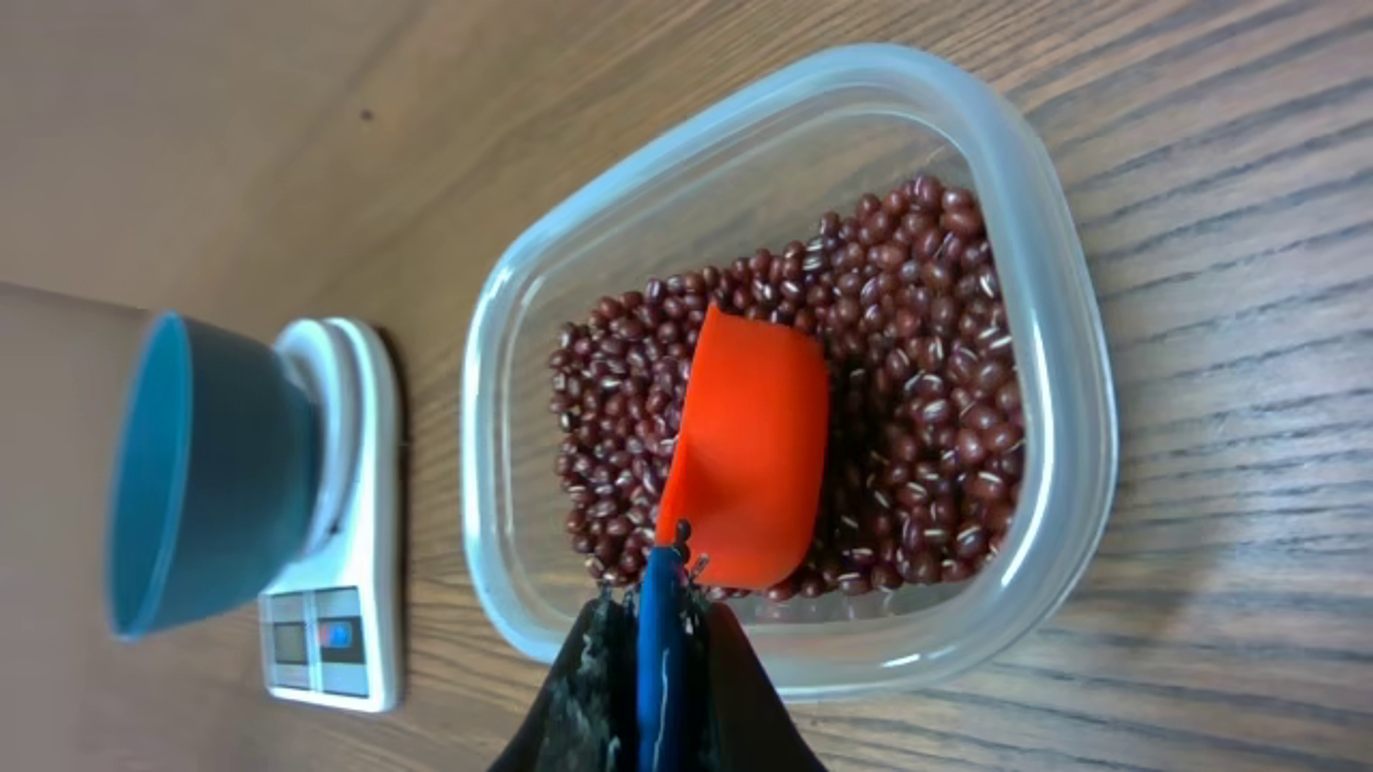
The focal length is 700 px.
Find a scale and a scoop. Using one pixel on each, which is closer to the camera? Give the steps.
Scale: at (331, 601), depth ≈ 37.5 cm
Scoop: at (745, 472), depth ≈ 13.8 cm
Comparison: 13.8 < 37.5
Closer: scoop
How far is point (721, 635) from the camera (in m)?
0.080
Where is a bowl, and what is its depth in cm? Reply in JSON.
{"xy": [869, 114], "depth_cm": 13.4}
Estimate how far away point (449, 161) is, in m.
0.398
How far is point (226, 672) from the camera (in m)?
0.542
